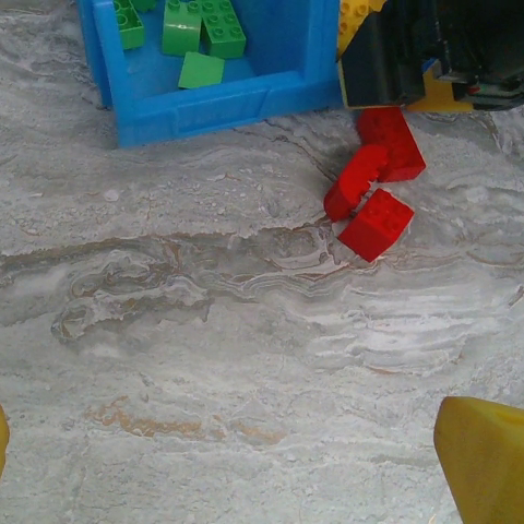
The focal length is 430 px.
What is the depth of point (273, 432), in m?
0.271
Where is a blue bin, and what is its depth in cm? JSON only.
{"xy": [286, 73], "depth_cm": 31.2}
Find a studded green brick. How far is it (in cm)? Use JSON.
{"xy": [181, 19], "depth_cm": 35.5}
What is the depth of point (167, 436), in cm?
26.2
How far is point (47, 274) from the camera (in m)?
0.290
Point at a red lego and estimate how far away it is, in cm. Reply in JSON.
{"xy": [383, 218], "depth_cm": 29.8}
